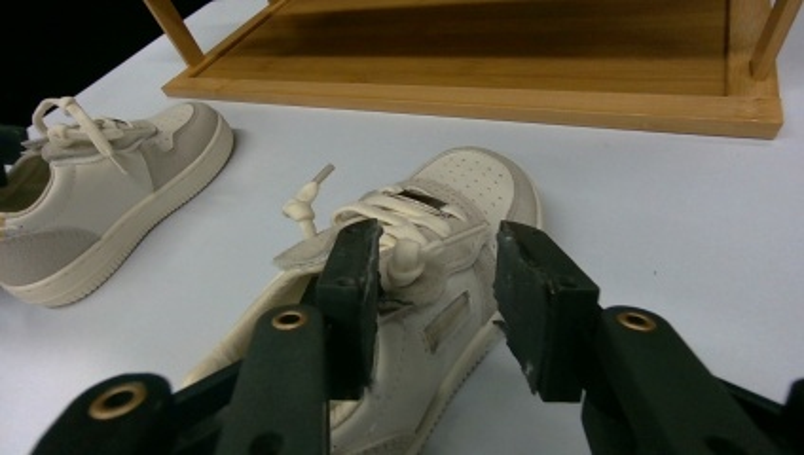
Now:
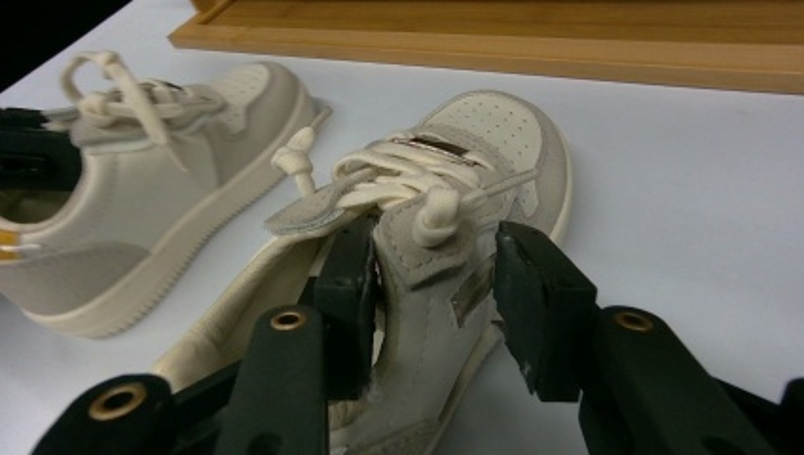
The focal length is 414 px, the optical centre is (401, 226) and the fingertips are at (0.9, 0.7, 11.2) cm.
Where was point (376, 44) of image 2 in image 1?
[332, 93]
